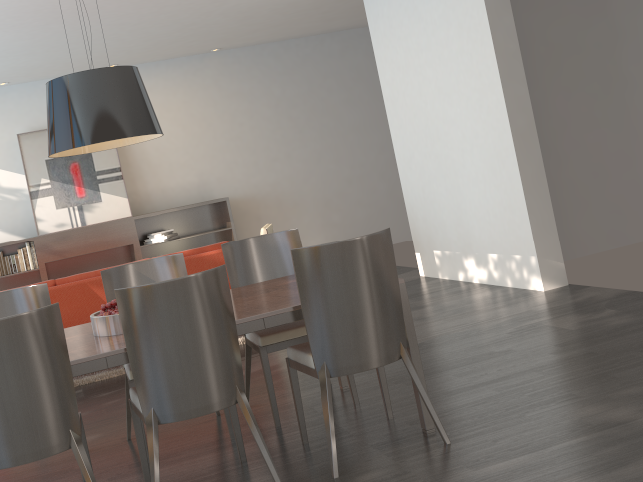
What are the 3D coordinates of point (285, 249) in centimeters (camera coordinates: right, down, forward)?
(-22, 5, 527)

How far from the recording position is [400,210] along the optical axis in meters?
12.9

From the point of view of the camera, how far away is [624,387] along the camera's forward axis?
428 centimetres

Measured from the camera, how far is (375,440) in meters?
4.19

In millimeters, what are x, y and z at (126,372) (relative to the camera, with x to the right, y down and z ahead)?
(-1033, 696, 4677)

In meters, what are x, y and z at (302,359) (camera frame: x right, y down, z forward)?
(-0.09, 0.54, 4.07)

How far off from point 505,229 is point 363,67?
232 inches

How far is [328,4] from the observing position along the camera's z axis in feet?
33.6

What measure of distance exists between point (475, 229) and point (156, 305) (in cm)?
474

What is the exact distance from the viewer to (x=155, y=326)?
3552 mm

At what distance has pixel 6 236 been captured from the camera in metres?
11.1

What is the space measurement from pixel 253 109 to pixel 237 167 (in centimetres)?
84

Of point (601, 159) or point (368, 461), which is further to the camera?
point (601, 159)

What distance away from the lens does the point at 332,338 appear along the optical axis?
385 cm

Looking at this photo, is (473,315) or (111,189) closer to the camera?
(473,315)

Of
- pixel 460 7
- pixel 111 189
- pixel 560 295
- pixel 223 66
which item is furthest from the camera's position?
pixel 223 66

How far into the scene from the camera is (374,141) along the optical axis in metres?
12.7

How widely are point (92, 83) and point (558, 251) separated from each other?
4.29 meters

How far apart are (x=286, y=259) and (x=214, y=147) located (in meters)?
6.97

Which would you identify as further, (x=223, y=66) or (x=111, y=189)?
(x=223, y=66)

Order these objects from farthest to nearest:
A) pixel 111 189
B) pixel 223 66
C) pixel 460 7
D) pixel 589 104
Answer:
pixel 223 66 → pixel 111 189 → pixel 589 104 → pixel 460 7

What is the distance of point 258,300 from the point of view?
433cm

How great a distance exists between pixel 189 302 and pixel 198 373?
0.30 m
